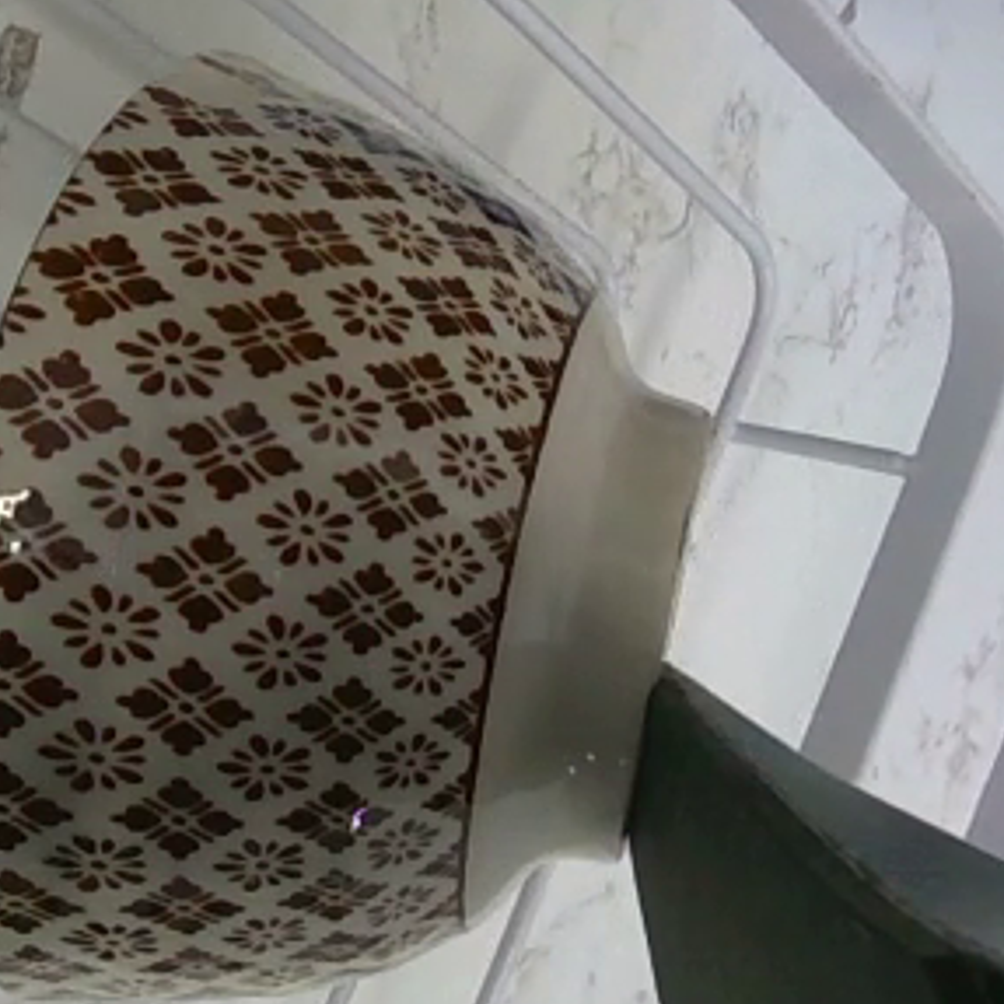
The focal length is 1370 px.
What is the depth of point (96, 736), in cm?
11.6
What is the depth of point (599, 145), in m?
0.30
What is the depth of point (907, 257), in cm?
38.1
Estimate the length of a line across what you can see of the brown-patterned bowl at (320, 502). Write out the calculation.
Physical size ≈ 9.0 cm
Edge pixels: (217, 991), (400, 139)
Size in the image = √((400 - 217)² + (991 - 139)²) = 871 px
